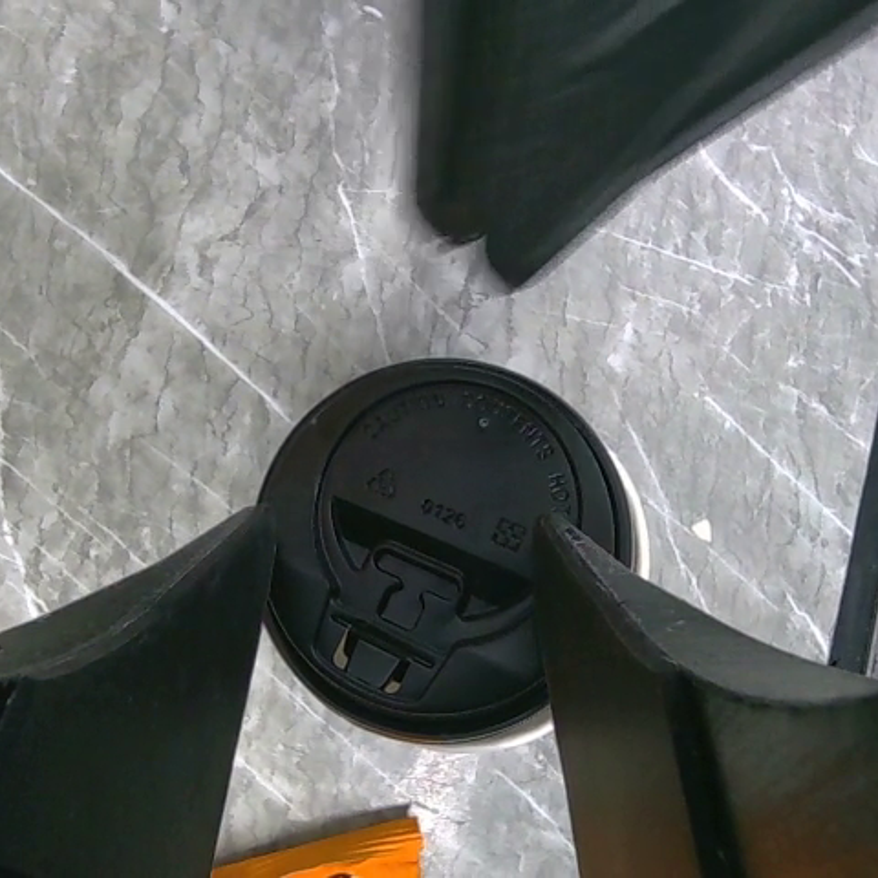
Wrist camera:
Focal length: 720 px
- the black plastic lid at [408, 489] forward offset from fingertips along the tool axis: 1.4 cm
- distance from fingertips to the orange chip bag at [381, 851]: 15.8 cm
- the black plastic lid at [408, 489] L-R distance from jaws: right: 0.1 cm
